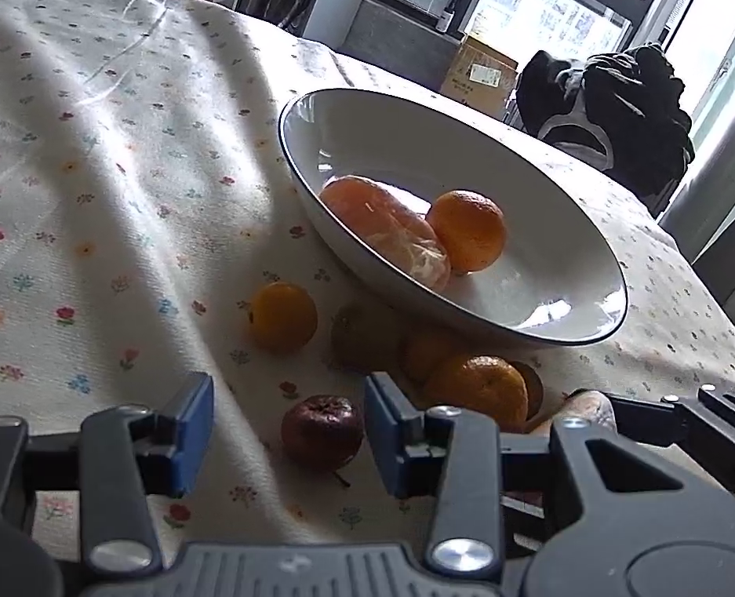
(1) For the spot at pixel (496,271) and the spot at pixel (96,324), which is farther from the camera?
Solution: The spot at pixel (496,271).
(2) Can you tell how far the spot at pixel (654,159) is from the camera (inches)? A rough figure will do.
Solution: About 45 inches.
(3) Please determine how far apart the spot at pixel (99,219) and the spot at pixel (496,271) are. I need it in inches. A rough figure will do.
Solution: About 8 inches.
(4) So how far is the spot at pixel (0,476) from the spot at pixel (545,48) (inches)? A rough figure will do.
Solution: About 117 inches.
